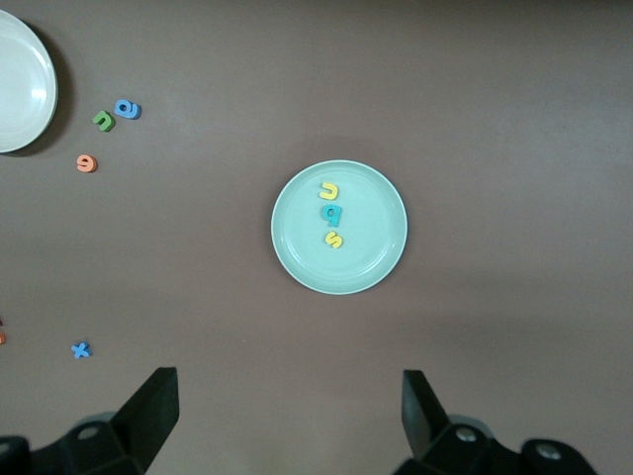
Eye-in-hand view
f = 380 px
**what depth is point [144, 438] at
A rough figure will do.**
121 millimeters

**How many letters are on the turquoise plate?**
Three letters

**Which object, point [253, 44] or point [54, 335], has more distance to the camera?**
point [54, 335]

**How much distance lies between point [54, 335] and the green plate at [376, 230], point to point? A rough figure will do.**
558 millimeters

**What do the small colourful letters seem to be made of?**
Plastic or foam

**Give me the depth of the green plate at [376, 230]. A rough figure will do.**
577 millimeters

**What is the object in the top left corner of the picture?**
It is a white plate, partly cut off by the edge of the picture.

